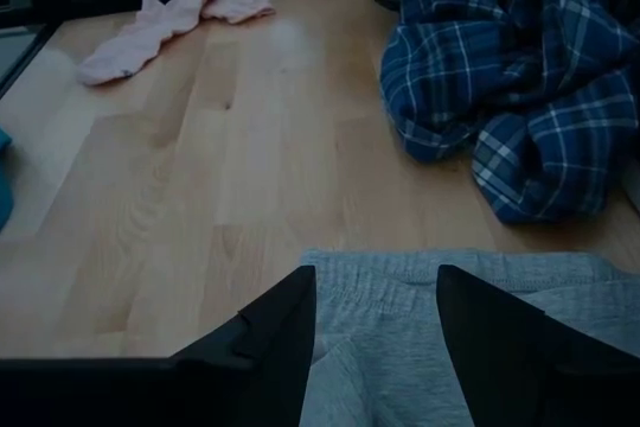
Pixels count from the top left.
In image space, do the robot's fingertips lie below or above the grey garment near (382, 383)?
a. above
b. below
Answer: a.
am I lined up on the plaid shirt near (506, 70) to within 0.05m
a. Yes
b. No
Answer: b.
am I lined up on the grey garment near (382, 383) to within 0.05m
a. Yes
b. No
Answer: b.
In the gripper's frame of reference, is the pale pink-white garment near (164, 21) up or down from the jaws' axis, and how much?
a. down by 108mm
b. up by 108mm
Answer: b.
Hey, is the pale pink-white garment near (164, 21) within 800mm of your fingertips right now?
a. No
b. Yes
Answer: b.
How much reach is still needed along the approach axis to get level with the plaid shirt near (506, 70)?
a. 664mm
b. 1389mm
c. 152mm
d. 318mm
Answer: c.
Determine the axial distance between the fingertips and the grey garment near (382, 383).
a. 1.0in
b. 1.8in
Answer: b.
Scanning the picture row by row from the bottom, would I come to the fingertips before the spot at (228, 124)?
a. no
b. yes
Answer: b.
